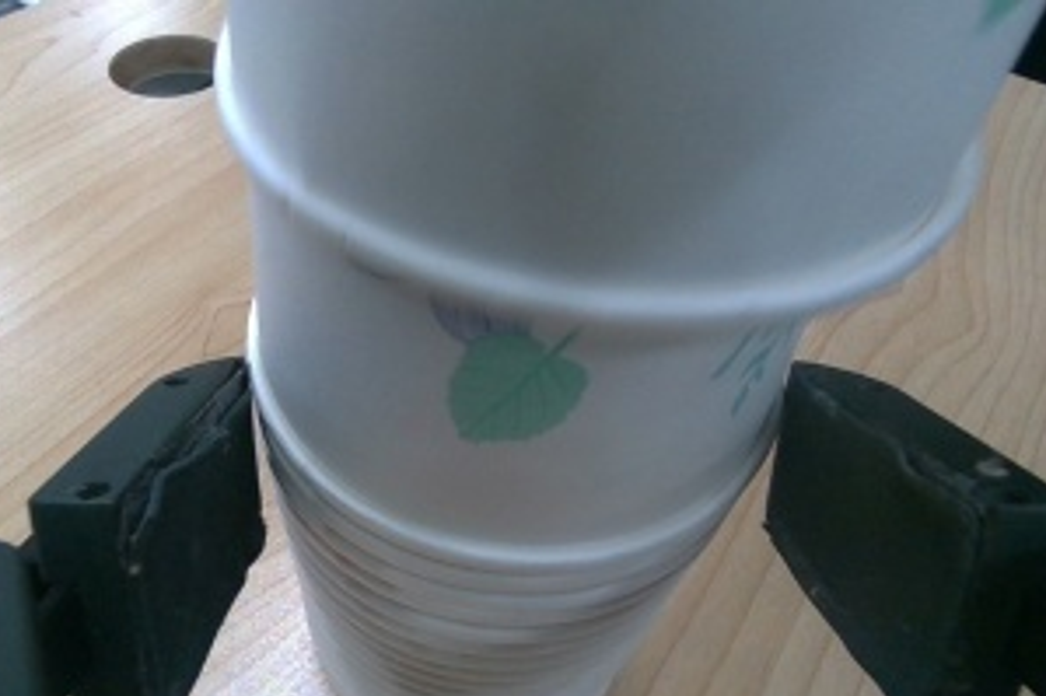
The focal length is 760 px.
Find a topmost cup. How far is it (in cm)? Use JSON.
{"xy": [599, 155], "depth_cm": 4.5}
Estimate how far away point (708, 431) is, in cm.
6.7
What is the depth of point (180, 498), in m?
0.079
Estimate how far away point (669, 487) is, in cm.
7.2
